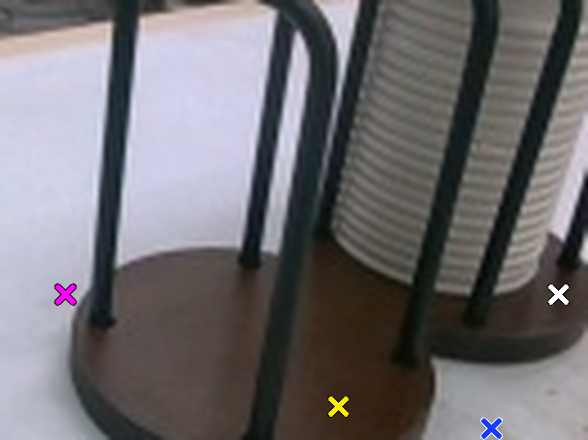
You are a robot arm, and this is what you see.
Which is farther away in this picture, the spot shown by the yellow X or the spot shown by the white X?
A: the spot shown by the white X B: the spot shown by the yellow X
A

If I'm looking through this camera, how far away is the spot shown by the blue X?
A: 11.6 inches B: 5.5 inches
A

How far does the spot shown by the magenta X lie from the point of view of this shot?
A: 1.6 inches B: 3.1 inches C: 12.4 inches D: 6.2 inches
C

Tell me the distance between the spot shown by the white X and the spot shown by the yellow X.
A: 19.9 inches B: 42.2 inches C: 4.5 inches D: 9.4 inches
C

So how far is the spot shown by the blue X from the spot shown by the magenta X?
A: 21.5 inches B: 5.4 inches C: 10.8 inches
B

